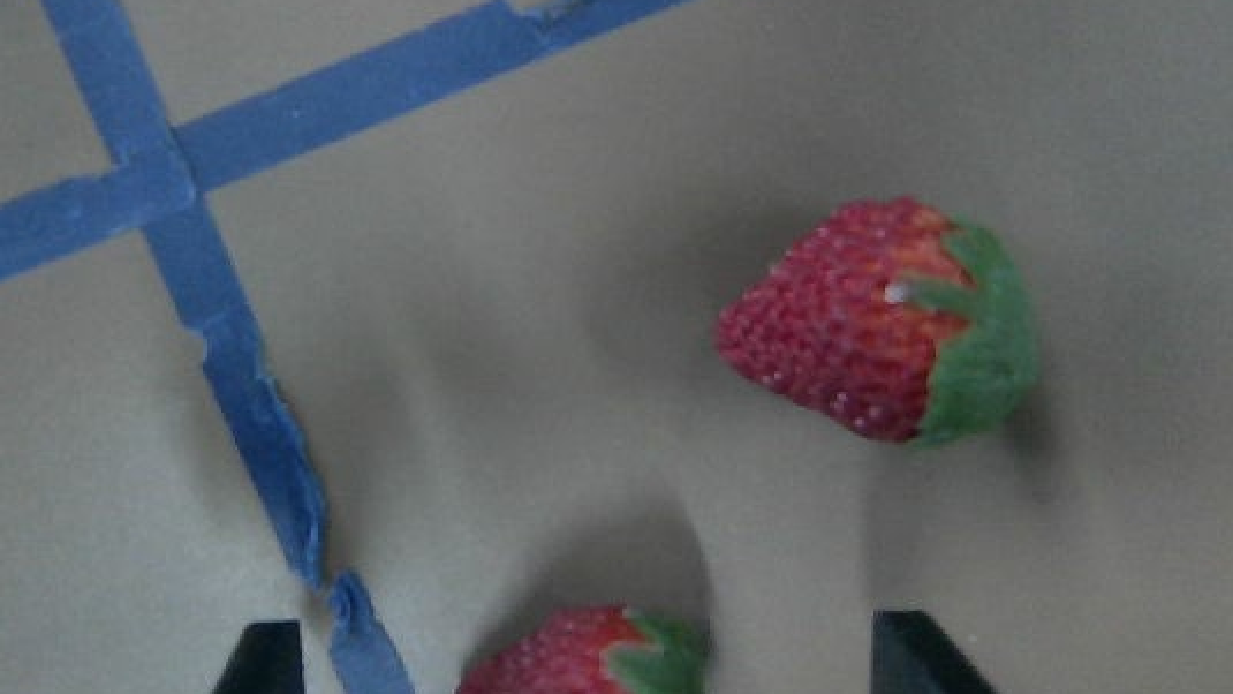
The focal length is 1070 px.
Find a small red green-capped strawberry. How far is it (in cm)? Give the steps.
Position in the image: (890, 323)
Edges: (779, 260), (1028, 385)
Apparent size = sqrt((1028 - 779)^2 + (385 - 260)^2) = 279 px
True size ≈ 3.3 cm
Distance = focal length * true size / apparent size = 1070 * 3.3 / 279 = 12.7 cm
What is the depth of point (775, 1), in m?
0.148
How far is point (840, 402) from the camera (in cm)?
13.3
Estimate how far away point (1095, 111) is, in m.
0.151
